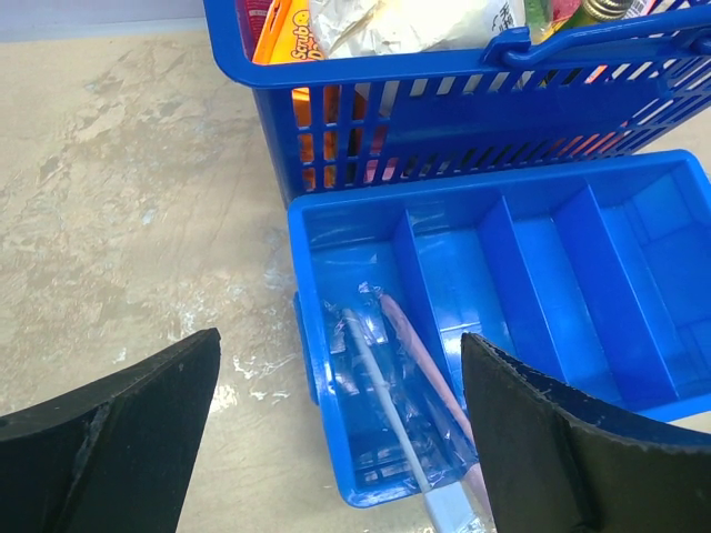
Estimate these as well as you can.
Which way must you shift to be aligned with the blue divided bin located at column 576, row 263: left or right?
right
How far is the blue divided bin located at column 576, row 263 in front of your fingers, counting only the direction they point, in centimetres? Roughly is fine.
19 centimetres
